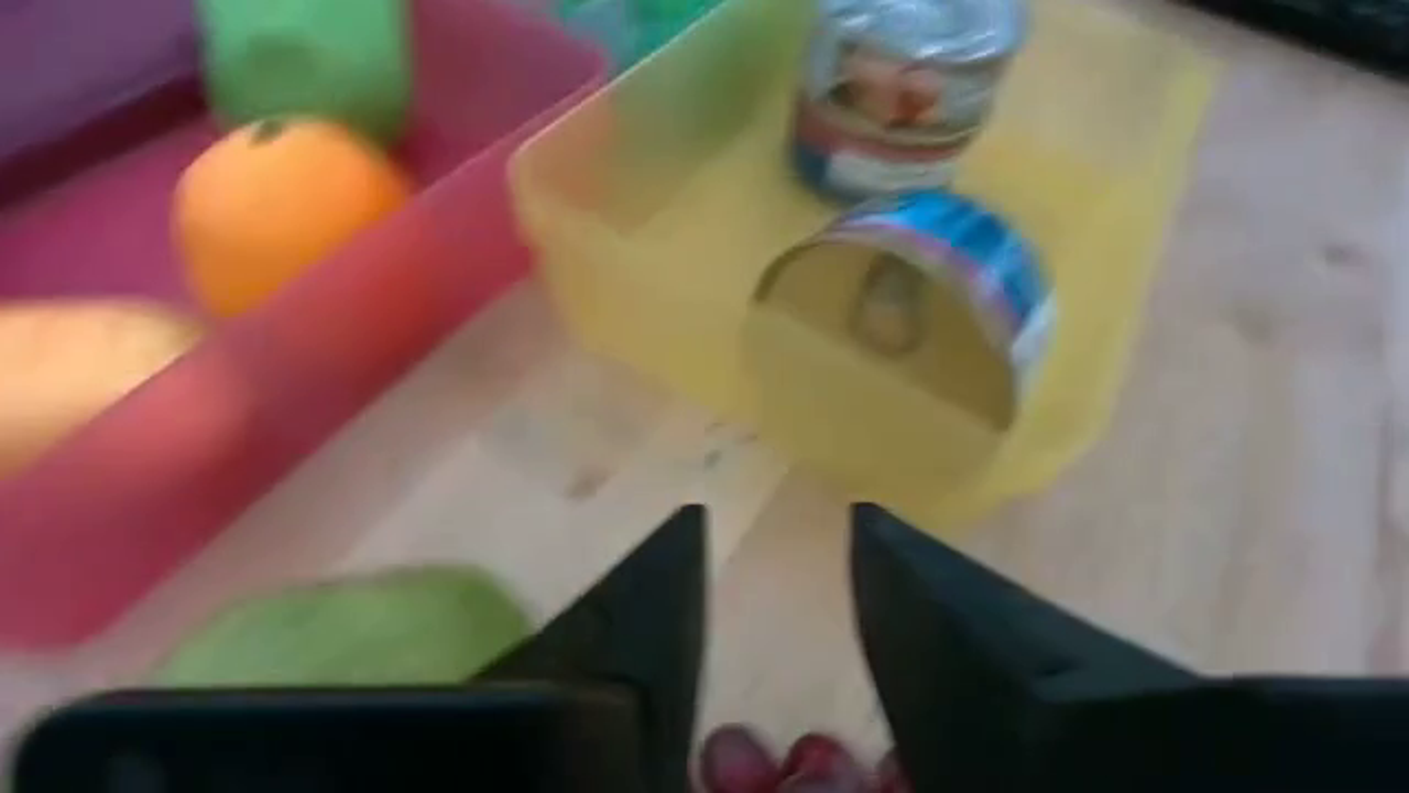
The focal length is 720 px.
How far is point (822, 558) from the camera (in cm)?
22.3
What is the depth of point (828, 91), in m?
0.27
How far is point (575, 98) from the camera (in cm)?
23.6
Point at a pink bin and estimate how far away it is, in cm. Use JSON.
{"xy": [128, 496], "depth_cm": 18.1}
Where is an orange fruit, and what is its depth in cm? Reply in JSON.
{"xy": [291, 186], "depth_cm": 20.2}
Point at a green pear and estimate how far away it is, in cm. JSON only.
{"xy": [408, 626], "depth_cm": 17.6}
